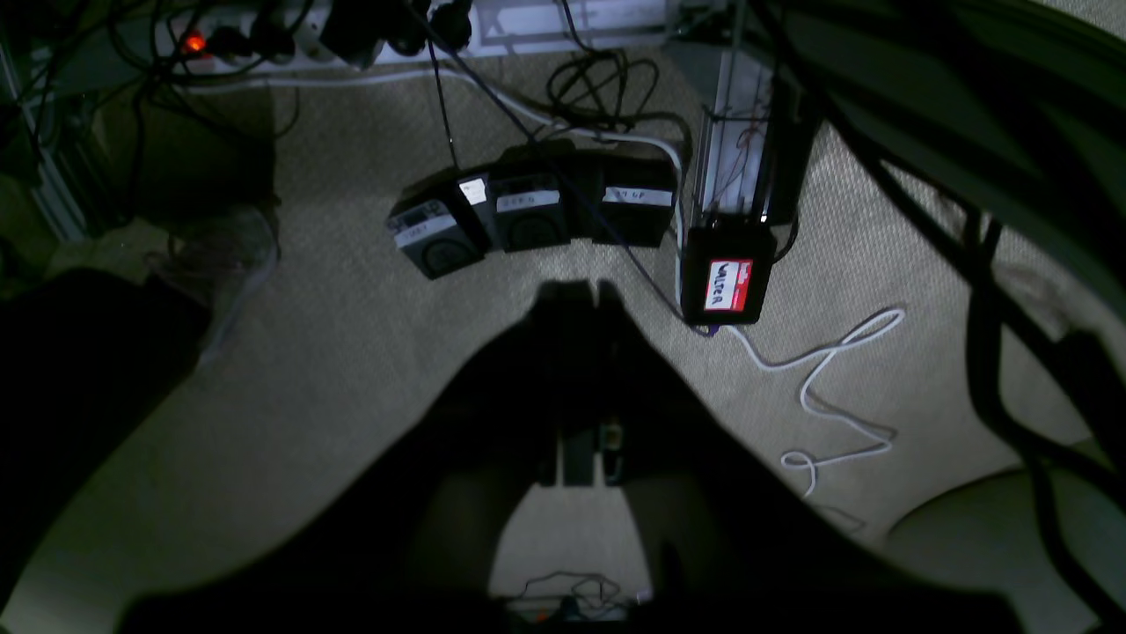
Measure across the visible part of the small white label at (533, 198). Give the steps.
Actual span: about 8.4 cm
Endpoints: (496, 205), (559, 195)
Span in pixels = sqrt((559 - 496)^2 + (205 - 195)^2) = 64 px
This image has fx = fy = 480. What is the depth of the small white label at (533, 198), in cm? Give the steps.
Distance from the camera = focal length * actual span / span in pixels = 480 * 8.4 / 64 = 63.0 cm
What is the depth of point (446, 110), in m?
0.60
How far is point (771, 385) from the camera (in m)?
0.87
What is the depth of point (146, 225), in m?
0.69
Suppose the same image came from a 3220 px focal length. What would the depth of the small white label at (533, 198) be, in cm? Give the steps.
Distance from the camera = focal length * actual span / span in pixels = 3220 * 8.4 / 64 = 422.6 cm
